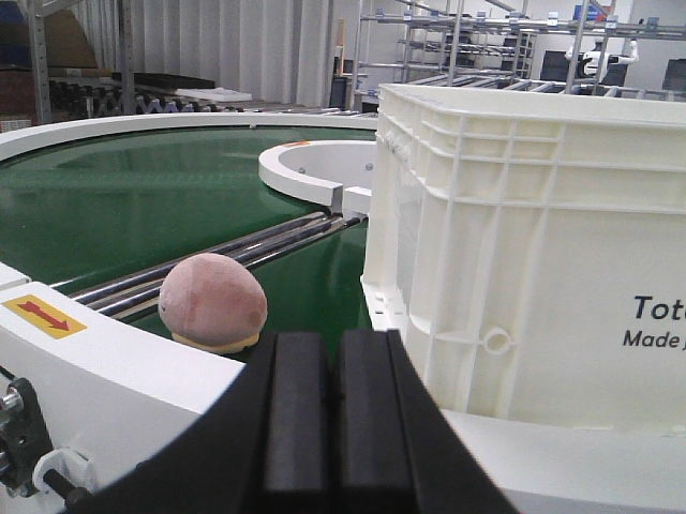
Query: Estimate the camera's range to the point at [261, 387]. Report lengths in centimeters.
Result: approximately 9.2 centimeters
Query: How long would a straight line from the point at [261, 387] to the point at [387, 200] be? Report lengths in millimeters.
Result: approximately 466 millimeters
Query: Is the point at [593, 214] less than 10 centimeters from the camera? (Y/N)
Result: N
